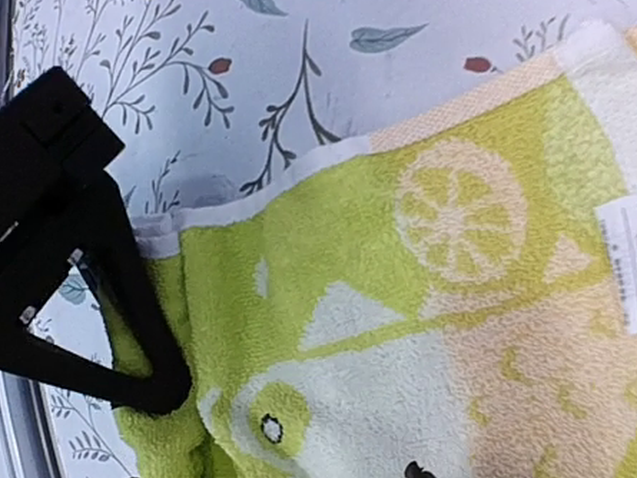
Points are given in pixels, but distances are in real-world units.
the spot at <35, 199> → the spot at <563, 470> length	14.0 centimeters
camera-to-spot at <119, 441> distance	18.2 centimeters
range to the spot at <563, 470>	10.1 centimeters
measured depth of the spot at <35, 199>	9.4 centimeters
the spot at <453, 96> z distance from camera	13.9 centimeters
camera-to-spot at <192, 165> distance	18.2 centimeters
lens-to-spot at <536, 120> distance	11.5 centimeters
